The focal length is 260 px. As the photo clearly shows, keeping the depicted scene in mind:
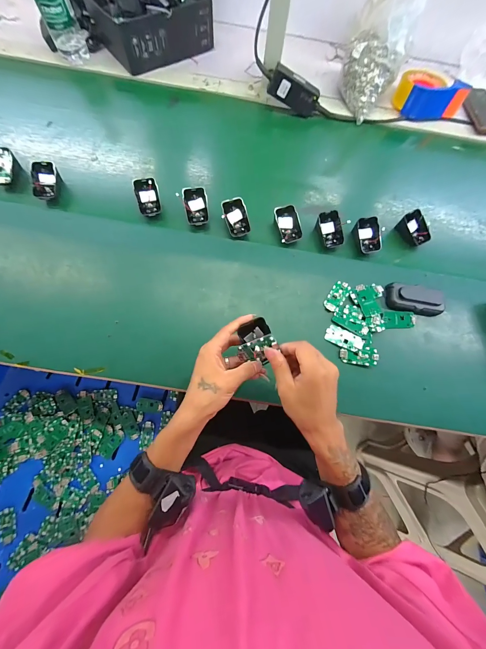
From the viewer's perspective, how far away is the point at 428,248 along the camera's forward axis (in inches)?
21.73

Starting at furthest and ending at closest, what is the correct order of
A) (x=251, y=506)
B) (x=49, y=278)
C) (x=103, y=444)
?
1. (x=103, y=444)
2. (x=49, y=278)
3. (x=251, y=506)

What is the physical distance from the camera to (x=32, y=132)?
1.823ft

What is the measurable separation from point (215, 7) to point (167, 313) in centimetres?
87.7

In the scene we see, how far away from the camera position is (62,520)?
556 millimetres

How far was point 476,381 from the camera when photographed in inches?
20.19

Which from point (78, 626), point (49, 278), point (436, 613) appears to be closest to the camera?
point (78, 626)

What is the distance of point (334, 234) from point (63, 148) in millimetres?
603

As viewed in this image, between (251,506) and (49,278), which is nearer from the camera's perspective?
(251,506)

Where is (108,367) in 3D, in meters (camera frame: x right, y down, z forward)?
(-0.239, 0.076, 0.461)

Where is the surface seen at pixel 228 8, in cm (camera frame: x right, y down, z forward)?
(-3.9, -86.3, 71.0)

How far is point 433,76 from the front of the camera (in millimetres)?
636

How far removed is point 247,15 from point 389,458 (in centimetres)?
148.7

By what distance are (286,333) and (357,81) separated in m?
0.619

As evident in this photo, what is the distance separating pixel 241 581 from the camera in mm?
223

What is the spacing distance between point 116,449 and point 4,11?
1.176 metres

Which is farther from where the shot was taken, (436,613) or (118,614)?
(436,613)

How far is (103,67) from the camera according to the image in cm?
63.8

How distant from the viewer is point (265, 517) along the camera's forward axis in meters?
0.344

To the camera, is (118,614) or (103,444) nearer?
(118,614)

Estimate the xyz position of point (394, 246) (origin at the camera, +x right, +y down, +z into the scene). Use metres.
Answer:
(0.320, -0.164, 0.546)

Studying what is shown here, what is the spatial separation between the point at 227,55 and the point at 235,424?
0.938 metres

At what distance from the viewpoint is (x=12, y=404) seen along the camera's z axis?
611 mm
